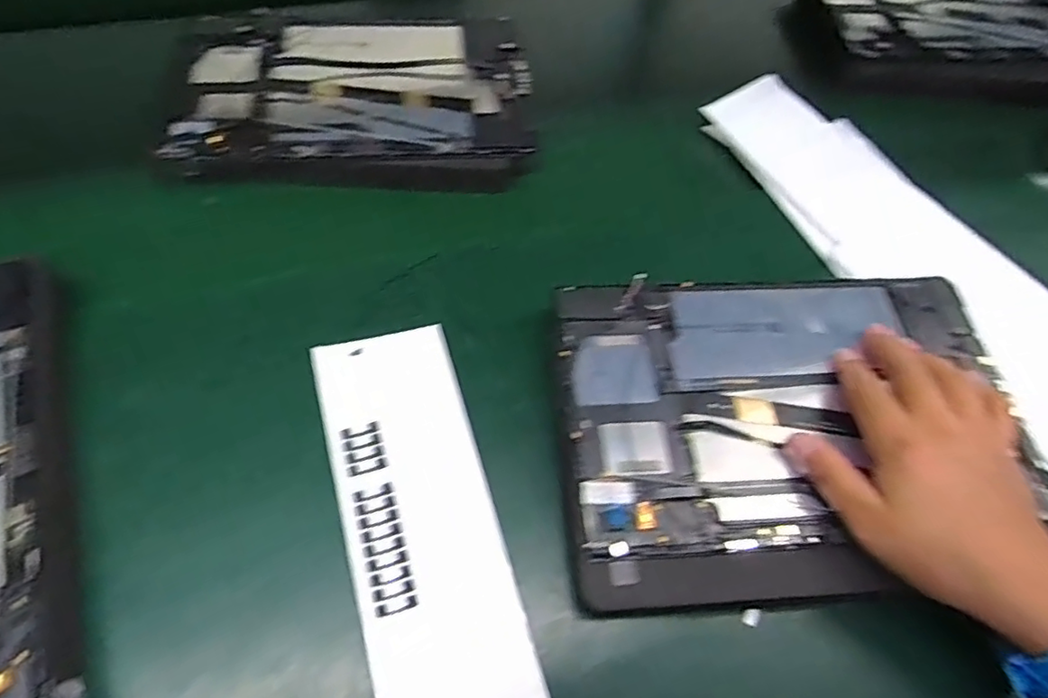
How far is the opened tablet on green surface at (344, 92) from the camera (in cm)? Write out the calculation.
Opposite edges: (168, 104), (526, 106)
Actual span ≈ 25.6 cm
Span in pixels = √((526 − 168)² + (106 − 104)²) = 358 px
Focal length ≈ 590 px
Depth = focal length × actual span / span in pixels = 590 × 25.6 / 358 = 42.2 cm
